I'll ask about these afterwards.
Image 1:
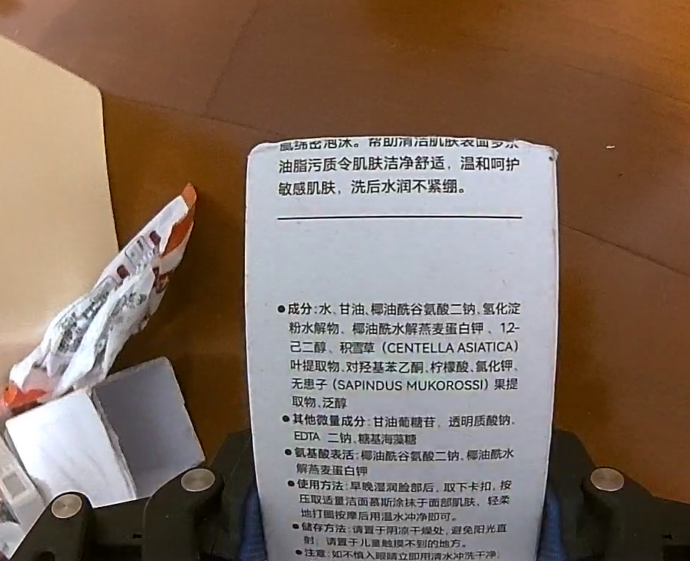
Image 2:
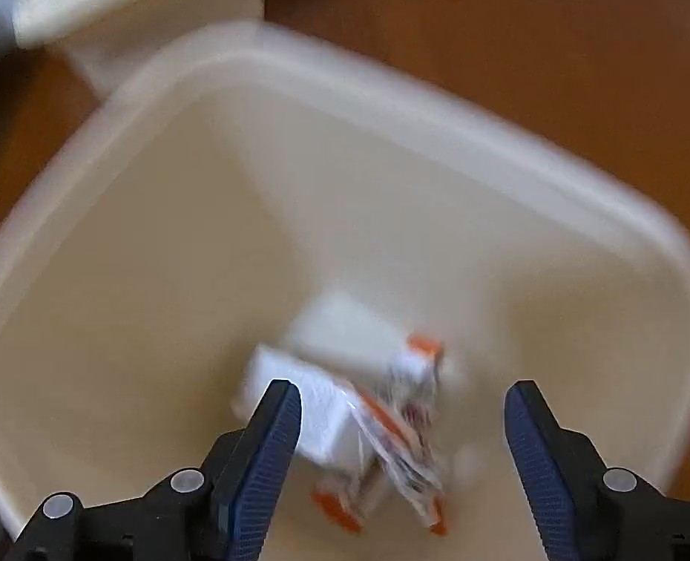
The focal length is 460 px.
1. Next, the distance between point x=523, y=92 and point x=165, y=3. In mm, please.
about 454 millimeters
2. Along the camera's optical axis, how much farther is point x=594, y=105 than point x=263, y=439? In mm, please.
about 397 millimeters
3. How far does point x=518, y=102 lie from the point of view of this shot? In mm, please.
about 500 millimeters
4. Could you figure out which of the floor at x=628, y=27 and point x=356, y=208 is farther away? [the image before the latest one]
the floor at x=628, y=27
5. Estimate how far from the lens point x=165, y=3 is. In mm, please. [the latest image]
about 448 millimeters
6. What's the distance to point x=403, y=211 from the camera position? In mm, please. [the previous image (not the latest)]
about 78 millimeters
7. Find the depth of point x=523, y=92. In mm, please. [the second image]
about 505 millimeters
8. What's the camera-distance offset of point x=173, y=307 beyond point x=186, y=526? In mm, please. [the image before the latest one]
about 170 millimeters
